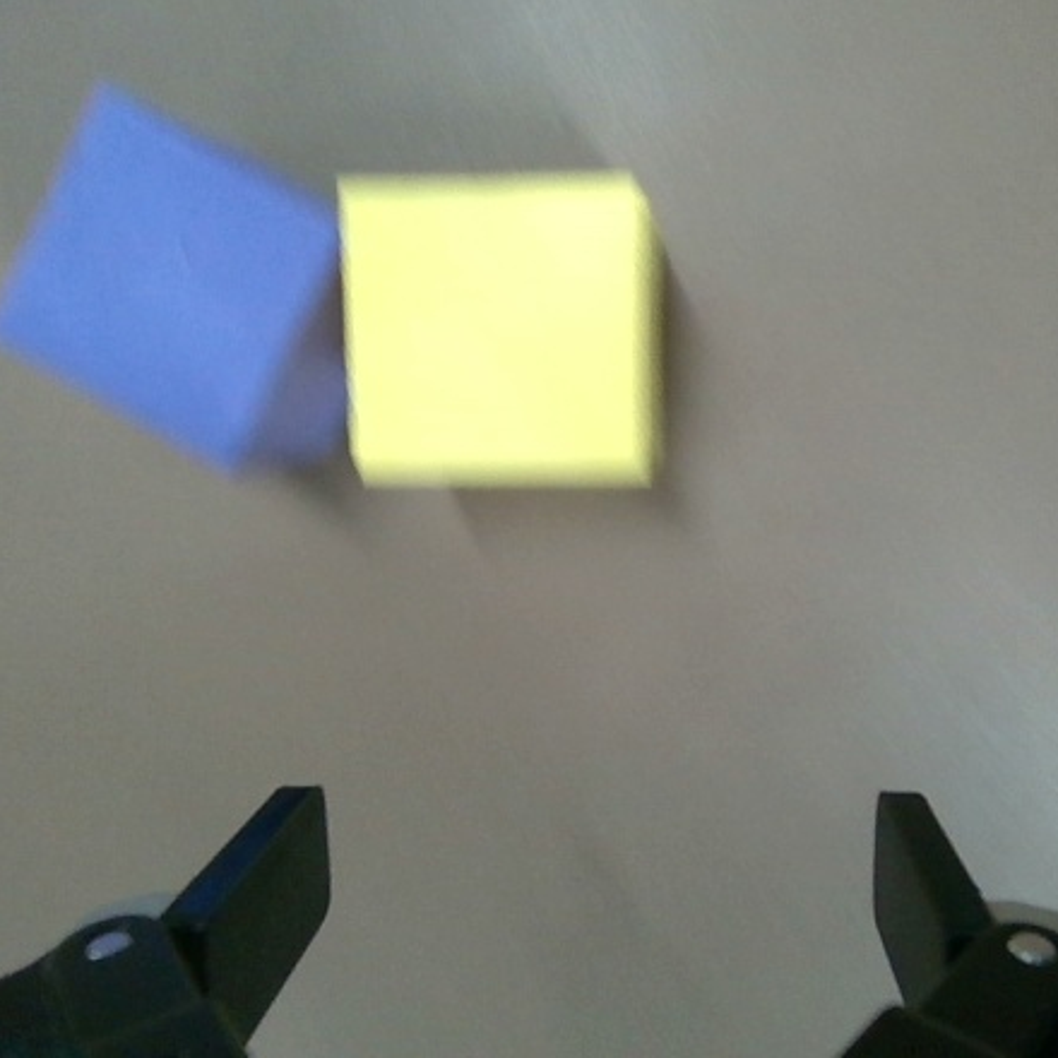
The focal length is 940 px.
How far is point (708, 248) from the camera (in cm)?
25.0
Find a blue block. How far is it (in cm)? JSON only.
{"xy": [171, 277], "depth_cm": 19.9}
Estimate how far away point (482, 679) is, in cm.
27.1
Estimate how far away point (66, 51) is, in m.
0.249
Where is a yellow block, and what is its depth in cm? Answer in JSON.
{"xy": [501, 328], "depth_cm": 19.6}
